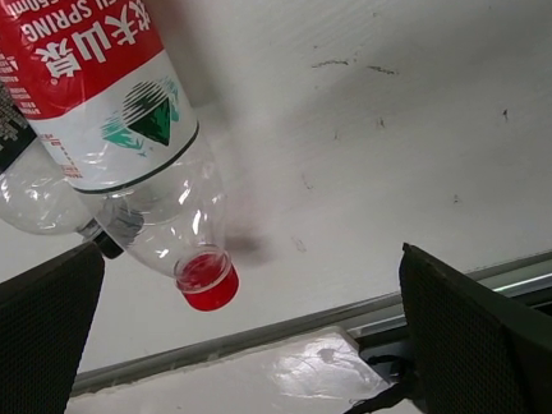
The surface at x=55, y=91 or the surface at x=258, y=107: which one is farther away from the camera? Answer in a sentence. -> Of the surface at x=55, y=91 and the surface at x=258, y=107, the one with the larger depth is the surface at x=258, y=107.
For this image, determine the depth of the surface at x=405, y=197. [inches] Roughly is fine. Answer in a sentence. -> The distance between the camera and the surface at x=405, y=197 comes out to 10 in.
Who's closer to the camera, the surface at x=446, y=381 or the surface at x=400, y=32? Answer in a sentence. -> Of the surface at x=446, y=381 and the surface at x=400, y=32, nearest the camera position is the surface at x=446, y=381.
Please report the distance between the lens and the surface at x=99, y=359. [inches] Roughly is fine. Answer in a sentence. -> The camera sees the surface at x=99, y=359 at a depth of 18 in.
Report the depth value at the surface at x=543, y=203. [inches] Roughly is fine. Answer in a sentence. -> The image puts the surface at x=543, y=203 at a depth of 9 in.
